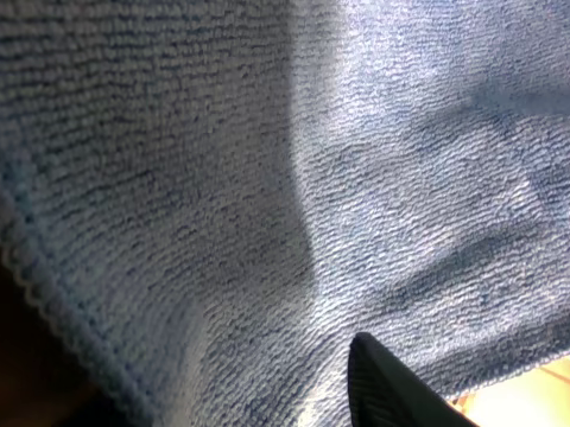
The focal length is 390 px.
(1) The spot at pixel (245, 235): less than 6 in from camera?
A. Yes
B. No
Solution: A. Yes
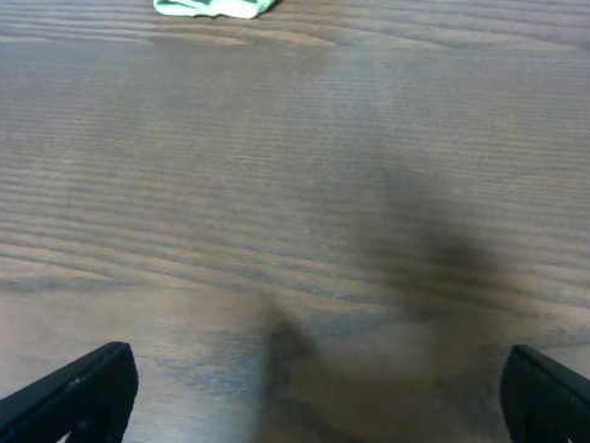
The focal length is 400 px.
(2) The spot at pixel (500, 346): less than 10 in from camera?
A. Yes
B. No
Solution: A. Yes
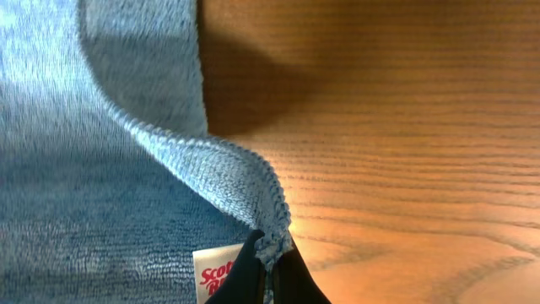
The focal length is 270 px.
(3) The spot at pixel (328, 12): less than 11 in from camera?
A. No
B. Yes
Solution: B. Yes
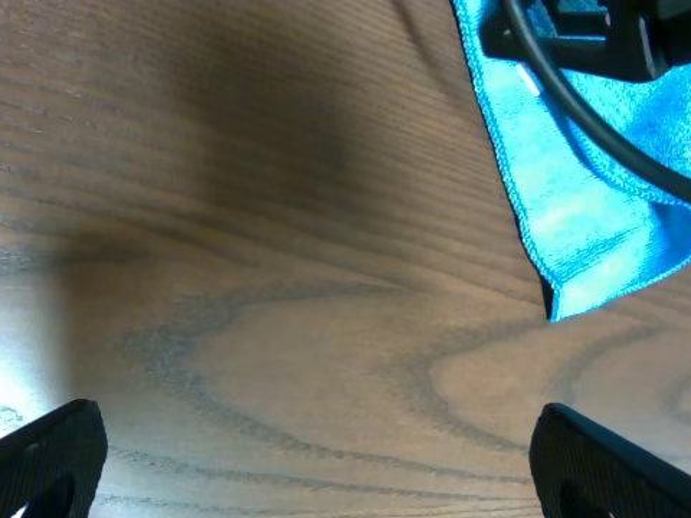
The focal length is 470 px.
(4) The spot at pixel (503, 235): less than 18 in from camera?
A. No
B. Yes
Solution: B. Yes
